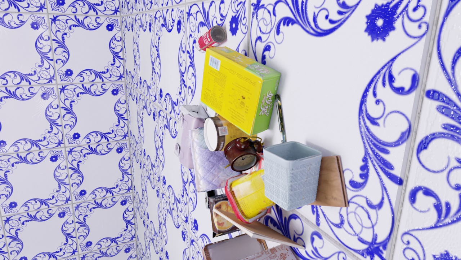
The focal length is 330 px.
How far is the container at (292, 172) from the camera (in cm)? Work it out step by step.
Endpoints: (292, 141), (292, 209)
Real size ≈ 13.8 cm
Size in the image = 209 - 141 = 68 px
Depth = focal length × real size / size in the image = 330 × 13.8 / 68 = 67.0 cm
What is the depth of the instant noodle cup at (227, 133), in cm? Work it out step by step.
Endpoints: (204, 136), (251, 136)
Real size ≈ 13.1 cm
Size in the image = 251 - 204 = 47 px
Depth = focal length × real size / size in the image = 330 × 13.1 / 47 = 92.0 cm
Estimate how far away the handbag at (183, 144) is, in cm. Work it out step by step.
Endpoints: (195, 105), (186, 167)
Real size ≈ 22.8 cm
Size in the image = √((195 - 186)² + (167 - 105)²) = 63 px
Depth = focal length × real size / size in the image = 330 × 22.8 / 63 = 119.4 cm
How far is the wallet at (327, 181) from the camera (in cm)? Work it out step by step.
Endpoints: (330, 155), (330, 206)
Real size ≈ 10.2 cm
Size in the image = 206 - 155 = 51 px
Depth = focal length × real size / size in the image = 330 × 10.2 / 51 = 66.0 cm
